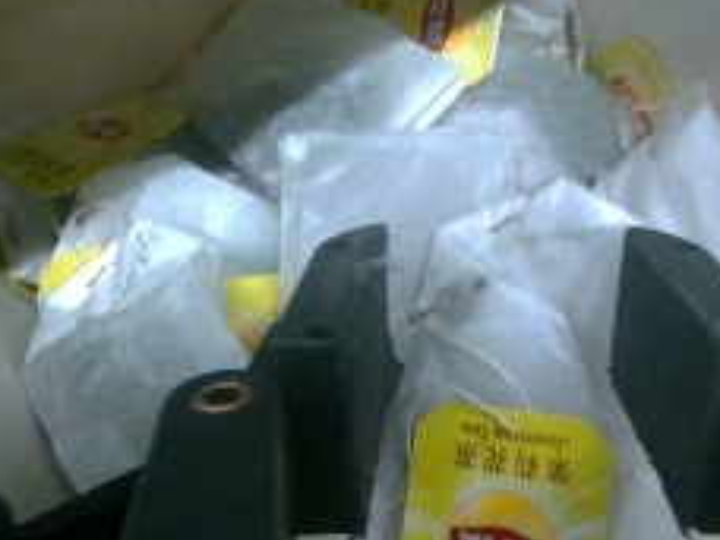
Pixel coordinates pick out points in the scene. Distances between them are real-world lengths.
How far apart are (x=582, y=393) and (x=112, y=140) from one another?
0.10 m

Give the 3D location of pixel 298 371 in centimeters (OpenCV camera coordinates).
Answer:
(-0.6, 1.1, 7.4)

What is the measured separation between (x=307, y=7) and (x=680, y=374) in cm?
9.5

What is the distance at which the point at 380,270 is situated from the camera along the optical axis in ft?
0.30

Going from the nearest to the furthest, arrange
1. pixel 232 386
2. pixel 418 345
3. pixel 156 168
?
pixel 232 386 < pixel 418 345 < pixel 156 168

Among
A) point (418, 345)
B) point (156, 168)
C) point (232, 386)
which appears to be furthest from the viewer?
point (156, 168)

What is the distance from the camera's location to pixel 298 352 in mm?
74

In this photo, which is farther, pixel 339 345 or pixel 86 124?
pixel 86 124

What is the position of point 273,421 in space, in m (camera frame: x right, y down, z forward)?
(-0.008, 0.014, 0.067)

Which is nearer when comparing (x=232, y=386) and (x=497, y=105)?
(x=232, y=386)

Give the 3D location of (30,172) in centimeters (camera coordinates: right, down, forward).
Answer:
(-6.1, -1.8, 13.5)

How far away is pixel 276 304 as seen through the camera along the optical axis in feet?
0.39

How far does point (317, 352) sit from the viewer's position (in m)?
0.07

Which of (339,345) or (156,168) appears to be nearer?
(339,345)

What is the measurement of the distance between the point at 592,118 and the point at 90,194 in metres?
0.10

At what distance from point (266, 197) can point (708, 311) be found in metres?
0.08

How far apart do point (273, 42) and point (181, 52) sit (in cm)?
2.5

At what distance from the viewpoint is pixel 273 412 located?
0.07 metres

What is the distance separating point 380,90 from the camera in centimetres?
12.2

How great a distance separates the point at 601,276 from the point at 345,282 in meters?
0.04

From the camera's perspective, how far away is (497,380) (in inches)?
3.99

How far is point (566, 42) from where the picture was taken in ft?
0.47

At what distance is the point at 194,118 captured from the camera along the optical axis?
0.453ft
